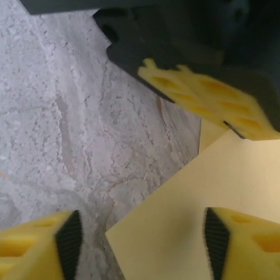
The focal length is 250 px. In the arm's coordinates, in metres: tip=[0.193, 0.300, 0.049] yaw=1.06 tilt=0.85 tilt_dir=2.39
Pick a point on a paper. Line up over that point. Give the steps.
Paper: at (255, 177)
Going straight down, the gripper lands at: (124, 222)
Gap right in the image ≈ 0.060 m
Gap up in the image ≈ 0.018 m
Image right, in the arm's axes = (cos(yaw), sin(yaw)) = (cos(1.06), sin(1.06)) = (0.489, 0.872)
Image up, in the arm's axes = (-sin(yaw), cos(yaw)) = (-0.872, 0.489)
Move = gap right · image right + gap up · image up = 0.060 · (0.489, 0.872) + 0.018 · (-0.872, 0.489) = (0.014, 0.061) m
New position = tip + move = (0.193, 0.300) + (0.014, 0.061) = (0.207, 0.361) m
Length of the move = √(0.014² + 0.061²) = 0.063 m
Lined up before moving (within 0.02 m)? 0.063 ≥ 0.02, so no
